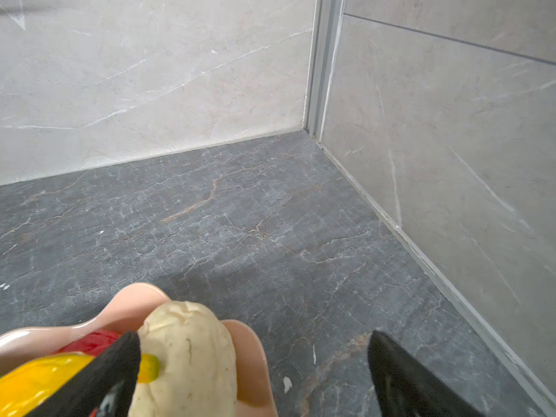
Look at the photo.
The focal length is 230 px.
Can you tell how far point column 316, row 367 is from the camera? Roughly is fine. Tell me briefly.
The distance from the camera to point column 316, row 367 is 21 cm.

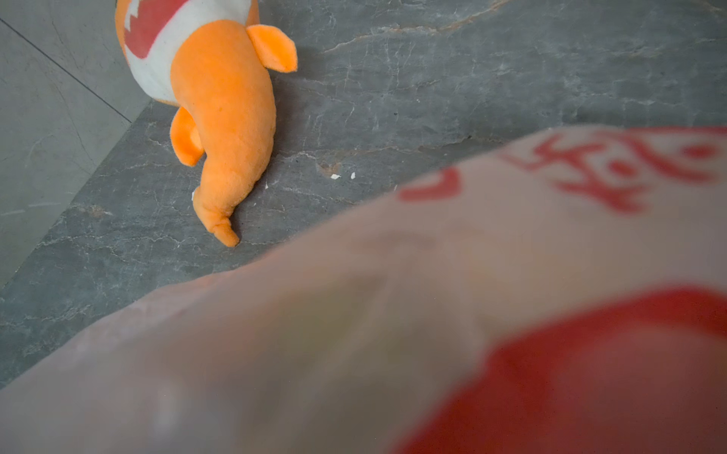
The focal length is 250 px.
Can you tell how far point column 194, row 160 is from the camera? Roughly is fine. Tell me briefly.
The distance from the camera to point column 194, row 160 is 22 cm.

